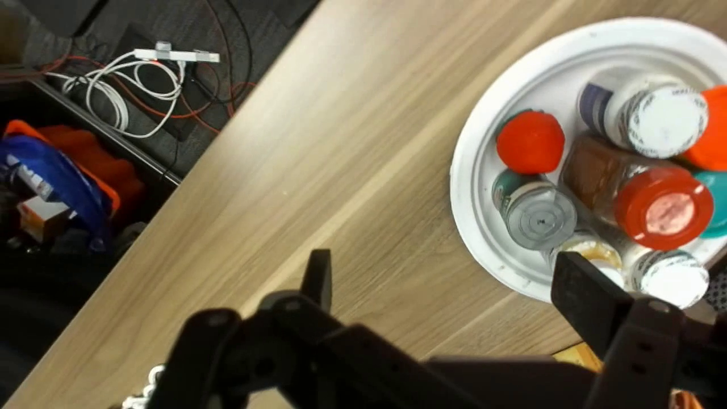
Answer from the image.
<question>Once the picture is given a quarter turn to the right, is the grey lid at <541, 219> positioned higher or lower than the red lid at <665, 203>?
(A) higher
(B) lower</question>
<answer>A</answer>
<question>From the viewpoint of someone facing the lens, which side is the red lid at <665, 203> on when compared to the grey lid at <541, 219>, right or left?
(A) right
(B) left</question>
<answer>B</answer>
